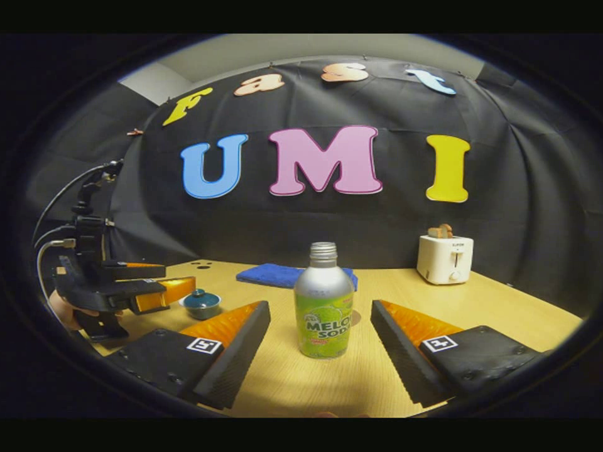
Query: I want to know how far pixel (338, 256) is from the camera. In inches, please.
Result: Close to 28.7 inches.
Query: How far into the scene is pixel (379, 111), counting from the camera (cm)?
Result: The depth is 63.3 centimeters.
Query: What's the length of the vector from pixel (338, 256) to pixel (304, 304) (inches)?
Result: I get 21.0 inches.
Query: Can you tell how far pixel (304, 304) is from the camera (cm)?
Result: Approximately 21.3 centimeters.
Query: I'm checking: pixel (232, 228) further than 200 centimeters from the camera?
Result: no
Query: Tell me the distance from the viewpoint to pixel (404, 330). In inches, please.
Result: 3.5 inches from the camera.
